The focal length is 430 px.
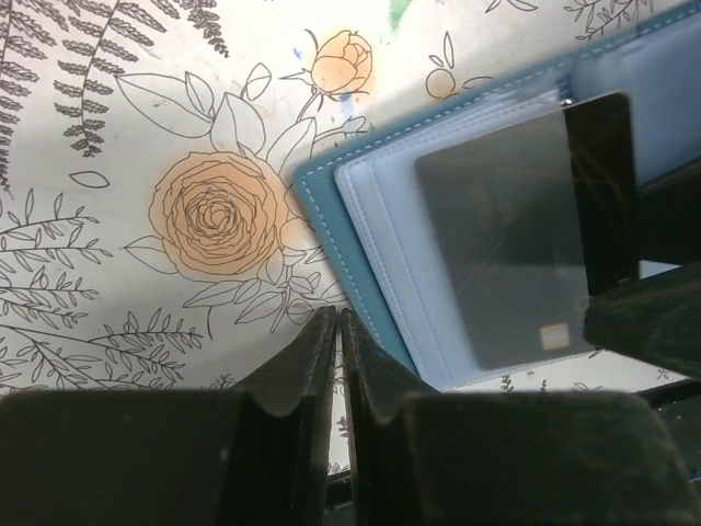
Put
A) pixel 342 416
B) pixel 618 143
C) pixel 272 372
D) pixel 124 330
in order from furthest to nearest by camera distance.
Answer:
pixel 342 416
pixel 124 330
pixel 618 143
pixel 272 372

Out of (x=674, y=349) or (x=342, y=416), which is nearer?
(x=674, y=349)

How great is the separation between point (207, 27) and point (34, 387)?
11.8cm

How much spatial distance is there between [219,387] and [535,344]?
0.366 feet

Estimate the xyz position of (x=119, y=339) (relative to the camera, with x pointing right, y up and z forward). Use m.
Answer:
(-0.070, -0.023, 0.134)

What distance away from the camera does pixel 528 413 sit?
3.3 cm

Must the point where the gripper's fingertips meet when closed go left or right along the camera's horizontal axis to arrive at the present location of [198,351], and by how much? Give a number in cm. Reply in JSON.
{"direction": "left", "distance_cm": 4.6}

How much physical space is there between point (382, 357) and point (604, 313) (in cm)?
5.1

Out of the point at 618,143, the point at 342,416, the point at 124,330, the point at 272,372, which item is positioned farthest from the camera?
the point at 342,416

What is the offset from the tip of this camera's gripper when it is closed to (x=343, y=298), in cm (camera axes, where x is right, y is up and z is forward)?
(0.2, 0.7, 0.1)

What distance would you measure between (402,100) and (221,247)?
72 mm

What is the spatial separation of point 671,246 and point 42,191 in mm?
174

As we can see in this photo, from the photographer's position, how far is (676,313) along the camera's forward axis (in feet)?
0.280

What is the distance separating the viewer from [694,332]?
0.086m

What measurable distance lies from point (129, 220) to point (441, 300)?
100 mm

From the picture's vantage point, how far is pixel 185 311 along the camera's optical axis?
0.136m

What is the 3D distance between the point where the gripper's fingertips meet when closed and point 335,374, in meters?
0.024

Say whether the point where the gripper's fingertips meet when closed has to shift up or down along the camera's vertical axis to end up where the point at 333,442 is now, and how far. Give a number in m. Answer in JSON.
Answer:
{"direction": "down", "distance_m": 0.052}

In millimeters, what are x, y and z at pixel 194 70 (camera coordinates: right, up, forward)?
(-40, 52, 114)

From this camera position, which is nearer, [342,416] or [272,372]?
[272,372]

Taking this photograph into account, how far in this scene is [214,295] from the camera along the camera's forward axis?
137mm

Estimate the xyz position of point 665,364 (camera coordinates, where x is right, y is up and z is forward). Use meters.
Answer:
(0.071, -0.022, 0.093)

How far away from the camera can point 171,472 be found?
30mm

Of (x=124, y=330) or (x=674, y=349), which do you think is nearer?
(x=674, y=349)

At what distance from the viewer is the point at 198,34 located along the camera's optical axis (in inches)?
4.38

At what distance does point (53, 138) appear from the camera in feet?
0.362

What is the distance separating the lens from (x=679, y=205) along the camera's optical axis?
0.113 m
